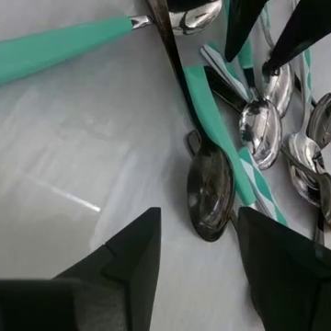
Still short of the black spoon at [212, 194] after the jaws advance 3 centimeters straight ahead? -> Yes.
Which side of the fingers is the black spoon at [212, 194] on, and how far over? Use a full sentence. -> For the fingers to line up with the black spoon at [212, 194], the hand should shift 1.7 centimeters to the right.
